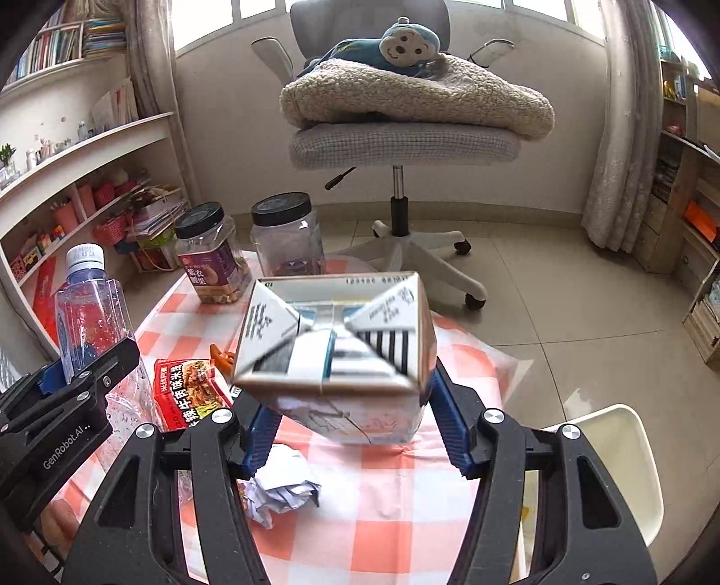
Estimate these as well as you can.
Along the viewing direction, how far away is the drink carton located at (335, 347), in cm? No need to be exact.
6

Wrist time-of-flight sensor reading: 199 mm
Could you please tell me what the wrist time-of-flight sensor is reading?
The wrist time-of-flight sensor is reading 199 mm.

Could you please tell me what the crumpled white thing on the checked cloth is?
A crumpled piece of paper

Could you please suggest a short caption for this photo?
Robot gripper tidying a cluttered table

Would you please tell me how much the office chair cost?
I'm sorry, but I can't tell the chair's price from a photo.

Looking at this photo, is pixel (323, 65) or pixel (509, 400) farther from where the picture was taken?
pixel (509, 400)

Of pixel (502, 464) and pixel (307, 409), which is a longer way from the camera?
pixel (307, 409)

How much is the distance from the drink carton located at (335, 347) to pixel (509, 400), in cm? No need to be exact.
63

